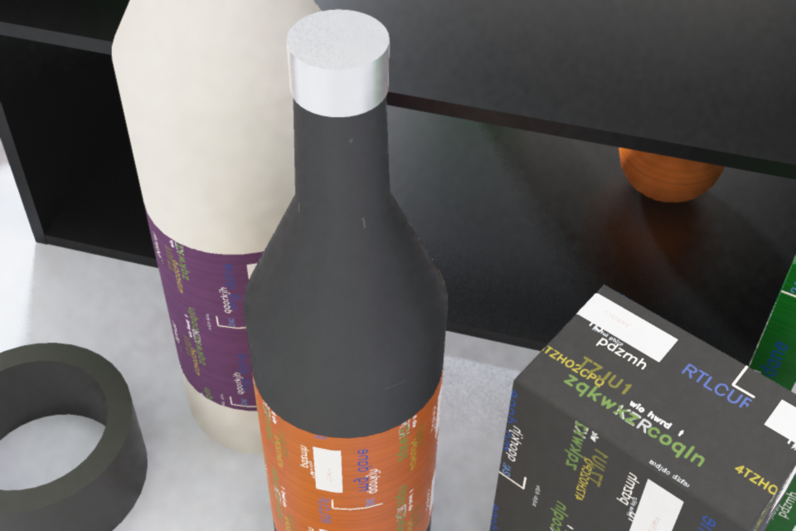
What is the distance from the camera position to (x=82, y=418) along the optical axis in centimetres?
57.6

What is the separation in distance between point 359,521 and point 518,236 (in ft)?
0.899

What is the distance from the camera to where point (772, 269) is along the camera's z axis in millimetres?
649

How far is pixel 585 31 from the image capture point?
54.2 centimetres

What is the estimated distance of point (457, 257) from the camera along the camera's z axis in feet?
2.137

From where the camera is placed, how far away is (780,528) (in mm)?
514

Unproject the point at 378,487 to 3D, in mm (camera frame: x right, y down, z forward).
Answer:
(-8, 89, 422)

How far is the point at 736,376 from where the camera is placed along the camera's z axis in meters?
0.397

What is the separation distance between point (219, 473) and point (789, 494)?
284 millimetres

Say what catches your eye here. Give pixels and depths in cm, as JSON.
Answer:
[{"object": "bottle", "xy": [346, 305], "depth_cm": 35.5}]

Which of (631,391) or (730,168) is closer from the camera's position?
(631,391)

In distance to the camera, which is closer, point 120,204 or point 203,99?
point 203,99

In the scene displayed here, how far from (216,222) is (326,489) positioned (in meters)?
0.118

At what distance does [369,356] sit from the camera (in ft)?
1.194

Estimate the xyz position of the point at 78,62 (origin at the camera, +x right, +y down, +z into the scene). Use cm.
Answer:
(-19.9, -12.6, 65.6)

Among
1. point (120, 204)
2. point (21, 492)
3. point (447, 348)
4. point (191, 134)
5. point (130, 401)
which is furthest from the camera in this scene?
point (120, 204)

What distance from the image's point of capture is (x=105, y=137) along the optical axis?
2.337 ft

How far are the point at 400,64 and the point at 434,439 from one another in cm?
19.1
